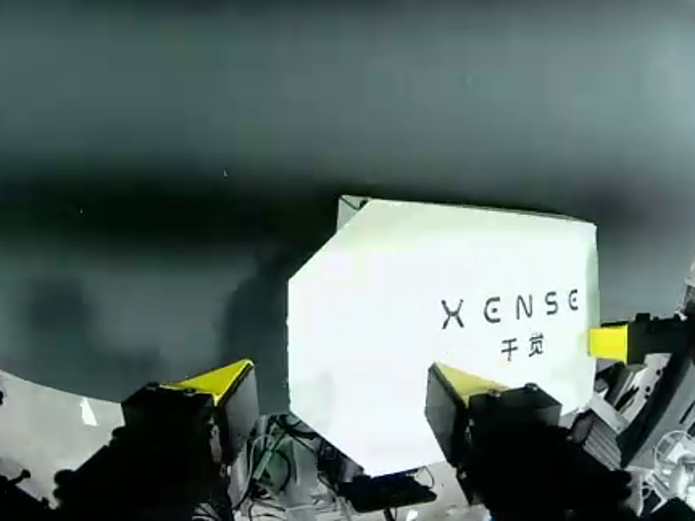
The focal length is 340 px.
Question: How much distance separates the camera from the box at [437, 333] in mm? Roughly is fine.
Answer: 168 mm or so.

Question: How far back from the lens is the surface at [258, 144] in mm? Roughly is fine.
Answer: 183 mm, roughly.

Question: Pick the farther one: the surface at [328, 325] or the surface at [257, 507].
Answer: Looks like the surface at [257, 507].

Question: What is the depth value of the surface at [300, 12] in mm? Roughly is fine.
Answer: About 161 mm.

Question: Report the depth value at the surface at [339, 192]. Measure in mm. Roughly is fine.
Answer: Maybe 204 mm.

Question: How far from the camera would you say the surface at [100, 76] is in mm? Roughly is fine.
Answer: Looks like 143 mm.

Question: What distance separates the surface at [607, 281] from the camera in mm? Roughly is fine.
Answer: Around 303 mm.

